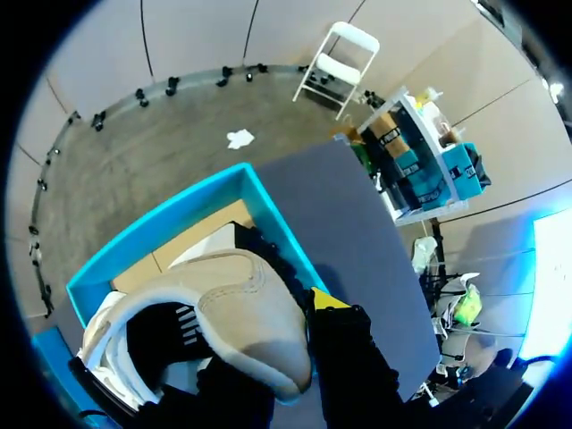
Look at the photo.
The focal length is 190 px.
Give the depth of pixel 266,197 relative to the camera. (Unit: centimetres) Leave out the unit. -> 22.9
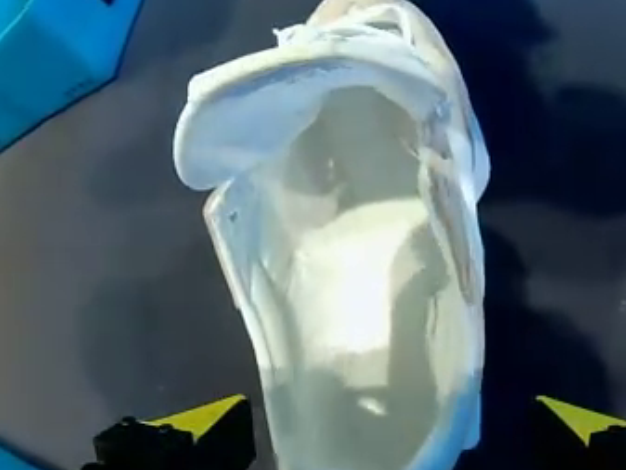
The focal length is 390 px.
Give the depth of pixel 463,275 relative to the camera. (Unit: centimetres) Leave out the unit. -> 11.3
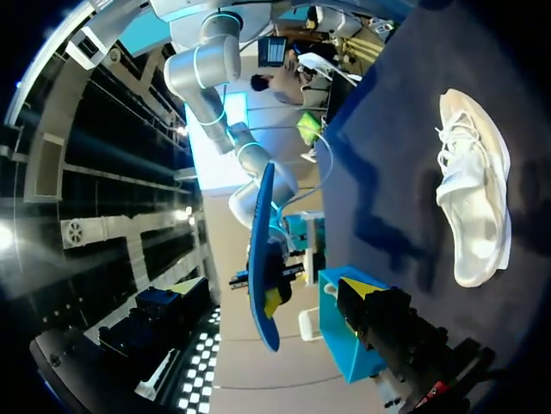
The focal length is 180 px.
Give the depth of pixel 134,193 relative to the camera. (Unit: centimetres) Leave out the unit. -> 372.1
